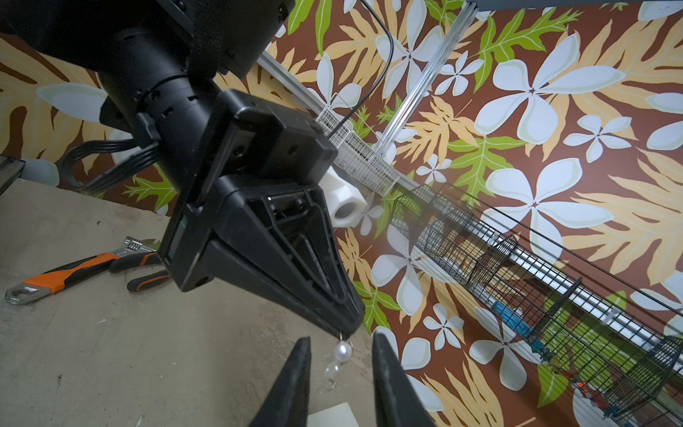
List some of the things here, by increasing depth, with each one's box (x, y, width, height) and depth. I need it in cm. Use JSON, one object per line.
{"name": "white plastic roll", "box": [319, 167, 48, 60], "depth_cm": 20.6}
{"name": "orange black pliers", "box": [5, 236, 165, 69], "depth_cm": 40.2}

